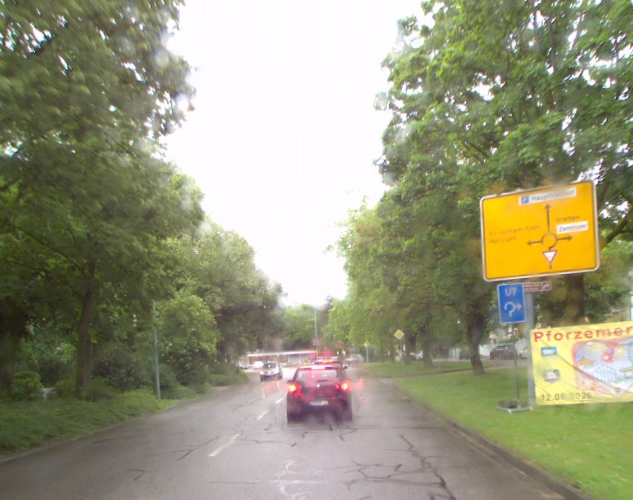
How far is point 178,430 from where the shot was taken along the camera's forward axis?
42.0 feet

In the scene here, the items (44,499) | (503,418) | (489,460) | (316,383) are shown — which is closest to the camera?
(44,499)

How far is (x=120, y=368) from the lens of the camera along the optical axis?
22556 millimetres

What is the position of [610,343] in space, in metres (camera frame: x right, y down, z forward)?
(6.62, 2.06, 11.98)

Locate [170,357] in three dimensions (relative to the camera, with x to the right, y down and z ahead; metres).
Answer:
(-7.72, 5.62, 28.29)

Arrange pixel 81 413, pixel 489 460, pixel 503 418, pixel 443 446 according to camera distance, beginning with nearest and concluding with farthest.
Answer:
pixel 489 460 < pixel 443 446 < pixel 503 418 < pixel 81 413

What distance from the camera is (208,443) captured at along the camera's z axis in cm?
999

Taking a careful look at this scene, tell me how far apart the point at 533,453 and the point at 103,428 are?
41.0 ft

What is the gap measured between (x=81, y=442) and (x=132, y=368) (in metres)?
10.7

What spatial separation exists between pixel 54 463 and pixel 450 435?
24.3ft

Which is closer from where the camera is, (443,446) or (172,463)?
(172,463)

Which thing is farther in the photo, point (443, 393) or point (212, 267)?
point (212, 267)

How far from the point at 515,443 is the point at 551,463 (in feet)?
5.15

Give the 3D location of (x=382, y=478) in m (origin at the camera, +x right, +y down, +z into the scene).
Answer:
(0.85, 2.91, 6.63)

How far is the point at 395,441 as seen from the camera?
971 centimetres

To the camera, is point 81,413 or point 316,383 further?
point 81,413

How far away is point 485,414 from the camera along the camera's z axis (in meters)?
11.7

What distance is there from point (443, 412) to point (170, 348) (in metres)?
18.4

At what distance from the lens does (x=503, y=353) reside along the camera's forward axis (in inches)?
2192

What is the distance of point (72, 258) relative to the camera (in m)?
17.8

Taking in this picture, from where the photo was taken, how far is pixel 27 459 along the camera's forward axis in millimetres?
9953

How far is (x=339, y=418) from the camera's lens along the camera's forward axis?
13882mm

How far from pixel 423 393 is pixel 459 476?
44.8 feet
